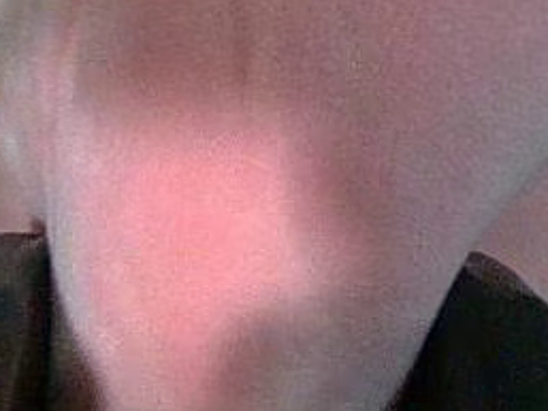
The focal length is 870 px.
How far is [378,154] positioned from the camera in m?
0.07

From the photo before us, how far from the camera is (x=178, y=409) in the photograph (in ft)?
0.24

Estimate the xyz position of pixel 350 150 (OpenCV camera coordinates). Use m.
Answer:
(0.006, -0.004, 0.070)

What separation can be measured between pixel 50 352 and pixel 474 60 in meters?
0.04

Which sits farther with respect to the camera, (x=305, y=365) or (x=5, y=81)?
(x=5, y=81)

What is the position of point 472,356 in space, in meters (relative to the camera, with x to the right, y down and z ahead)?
(0.015, 0.012, 0.072)

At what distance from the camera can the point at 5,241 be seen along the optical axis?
0.08 meters

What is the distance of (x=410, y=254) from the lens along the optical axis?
0.07 m

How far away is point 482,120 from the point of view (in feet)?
0.23

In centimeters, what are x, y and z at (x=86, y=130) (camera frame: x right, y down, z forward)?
(-1.6, -0.6, 7.4)

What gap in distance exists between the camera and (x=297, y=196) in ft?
0.23

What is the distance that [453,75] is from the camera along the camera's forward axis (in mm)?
70

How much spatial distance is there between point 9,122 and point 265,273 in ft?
0.13

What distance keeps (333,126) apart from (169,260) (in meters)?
0.02

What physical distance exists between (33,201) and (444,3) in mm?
47

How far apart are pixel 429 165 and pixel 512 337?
0.050 feet

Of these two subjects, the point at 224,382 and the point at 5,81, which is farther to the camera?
the point at 5,81

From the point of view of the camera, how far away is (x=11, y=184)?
0.10m

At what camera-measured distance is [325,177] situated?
0.230ft

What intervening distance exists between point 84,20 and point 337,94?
0.02 meters
